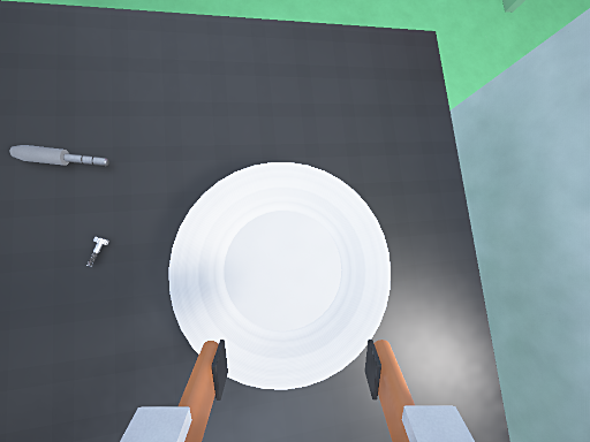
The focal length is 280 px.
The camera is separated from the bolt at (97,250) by 0.21 metres.
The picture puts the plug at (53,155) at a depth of 0.21 metres.
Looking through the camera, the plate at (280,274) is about 0.24 metres away.
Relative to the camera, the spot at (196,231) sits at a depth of 0.22 metres.
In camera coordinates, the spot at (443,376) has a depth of 0.26 metres.
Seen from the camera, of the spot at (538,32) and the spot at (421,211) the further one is the spot at (538,32).
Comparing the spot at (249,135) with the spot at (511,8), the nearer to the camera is the spot at (249,135).
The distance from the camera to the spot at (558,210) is 0.36 metres.
